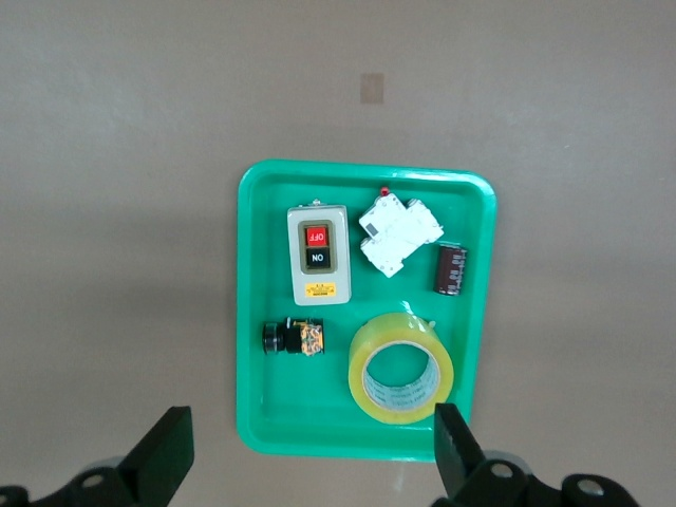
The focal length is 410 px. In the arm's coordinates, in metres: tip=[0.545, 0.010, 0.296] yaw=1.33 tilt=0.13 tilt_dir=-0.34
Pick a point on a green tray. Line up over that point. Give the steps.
Green tray: at (297, 407)
Going straight down, the gripper lands at: (334, 267)
Offset right in the image ~ -0.049 m
Offset up in the image ~ -0.183 m
Image right, in the arm's axes = (cos(yaw), sin(yaw)) = (cos(1.33), sin(1.33)) = (0.238, 0.971)
Image up, in the arm's axes = (-sin(yaw), cos(yaw)) = (-0.971, 0.238)
Move = offset right * image right + offset up * image up = -0.049 * (0.238, 0.971) + (-0.183) * (-0.971, 0.238) = (0.166, -0.091) m
Goal = tip + move = (0.545, 0.010) + (0.166, -0.091) = (0.711, -0.081) m
Length of the move = sqrt(0.166**2 + (-0.091)**2) = 0.189 m
Lined up to begin with (within 0.02 m)? 0.189 >= 0.02, so no
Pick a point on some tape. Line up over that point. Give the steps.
Tape: at (407, 404)
Going straight down, the gripper lands at: (334, 267)
Offset right in the image ~ 0.077 m
Offset up in the image ~ -0.158 m
Image right, in the arm's axes = (cos(yaw), sin(yaw)) = (cos(1.33), sin(1.33)) = (0.238, 0.971)
Image up, in the arm's axes = (-sin(yaw), cos(yaw)) = (-0.971, 0.238)
Move = offset right * image right + offset up * image up = 0.077 * (0.238, 0.971) + (-0.158) * (-0.971, 0.238) = (0.172, 0.037) m
Goal = tip + move = (0.545, 0.010) + (0.172, 0.037) = (0.717, 0.047) m
Length of the move = sqrt(0.172**2 + 0.037**2) = 0.176 m
Lined up to begin with (within 0.02 m)? 0.176 >= 0.02, so no
